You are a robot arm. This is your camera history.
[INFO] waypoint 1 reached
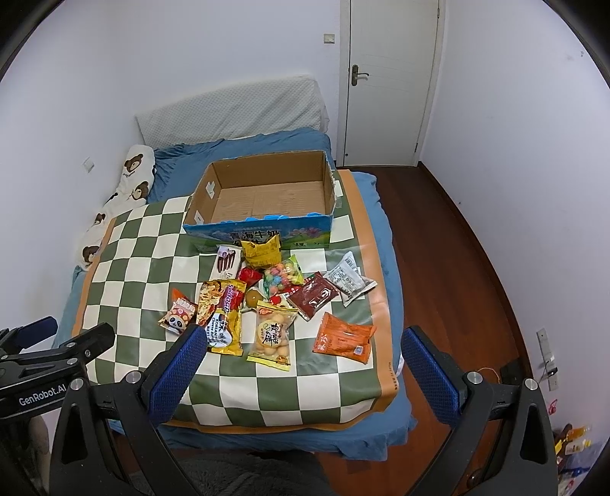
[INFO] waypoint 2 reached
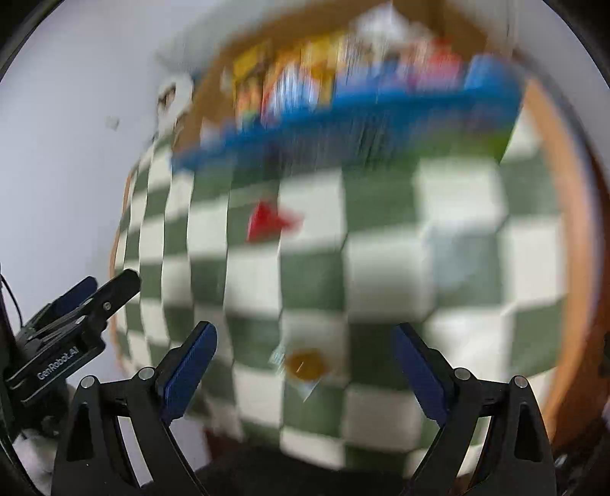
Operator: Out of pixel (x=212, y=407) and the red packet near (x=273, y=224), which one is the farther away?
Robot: pixel (x=212, y=407)
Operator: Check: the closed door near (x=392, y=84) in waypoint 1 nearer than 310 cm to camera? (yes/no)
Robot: yes
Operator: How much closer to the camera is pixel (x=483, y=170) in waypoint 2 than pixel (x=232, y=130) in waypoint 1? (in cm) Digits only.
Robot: 142
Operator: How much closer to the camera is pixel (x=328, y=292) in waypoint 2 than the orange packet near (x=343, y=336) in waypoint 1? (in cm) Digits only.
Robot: 19
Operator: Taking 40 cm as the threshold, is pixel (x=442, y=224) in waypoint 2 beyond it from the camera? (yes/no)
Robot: no
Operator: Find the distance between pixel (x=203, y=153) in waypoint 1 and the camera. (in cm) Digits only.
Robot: 149
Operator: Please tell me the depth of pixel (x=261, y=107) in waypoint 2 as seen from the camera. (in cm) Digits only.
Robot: 25
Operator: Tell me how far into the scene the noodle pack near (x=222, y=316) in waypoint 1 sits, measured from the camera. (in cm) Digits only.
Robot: 45
